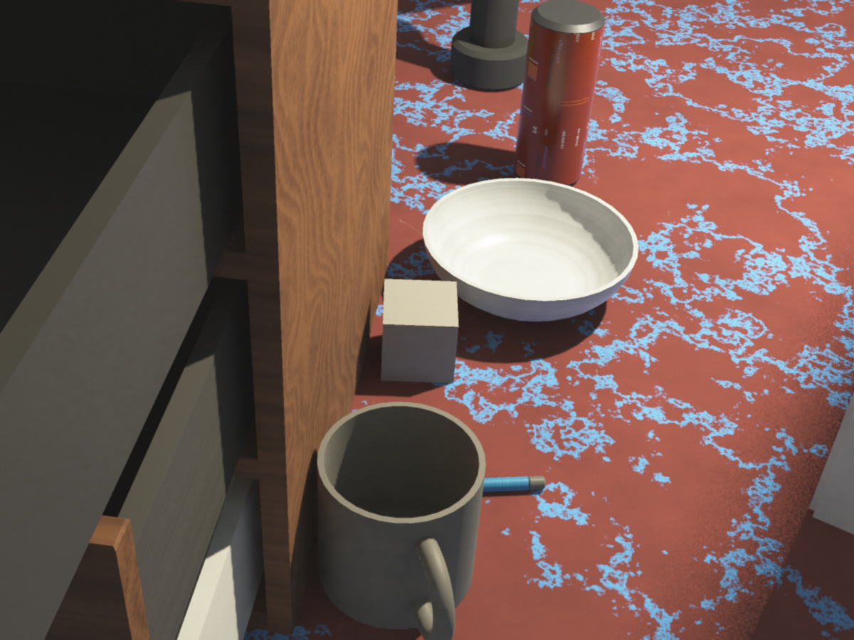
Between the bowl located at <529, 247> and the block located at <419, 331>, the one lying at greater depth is the bowl.
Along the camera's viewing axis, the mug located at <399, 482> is 23.3 inches out.
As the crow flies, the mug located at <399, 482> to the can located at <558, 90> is 13.8 inches.
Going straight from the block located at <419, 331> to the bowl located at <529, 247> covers 6.5 inches.
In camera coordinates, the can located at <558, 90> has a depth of 32.0 inches.
